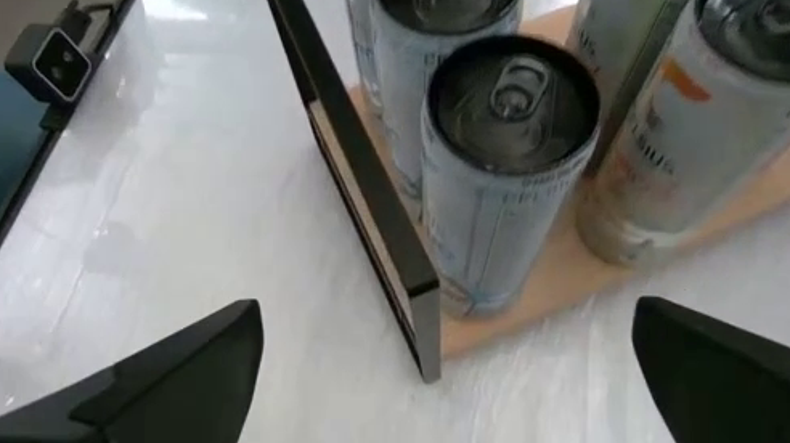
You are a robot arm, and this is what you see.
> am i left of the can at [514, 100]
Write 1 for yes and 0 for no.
1
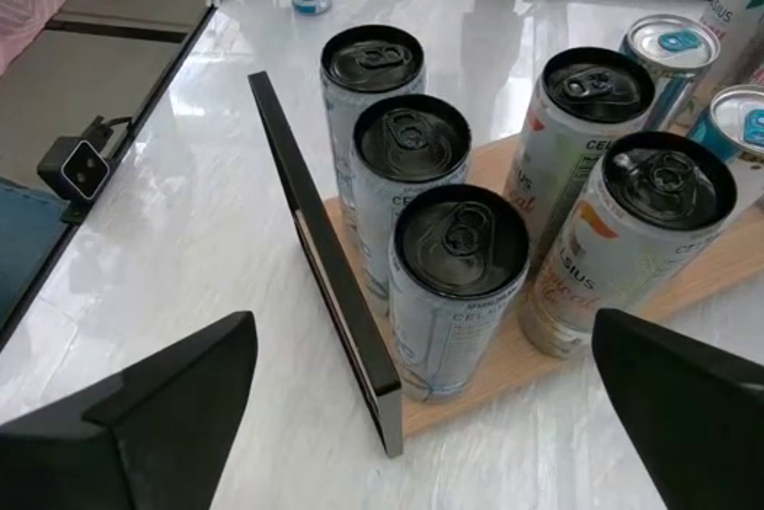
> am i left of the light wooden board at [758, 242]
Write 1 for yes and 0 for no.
1
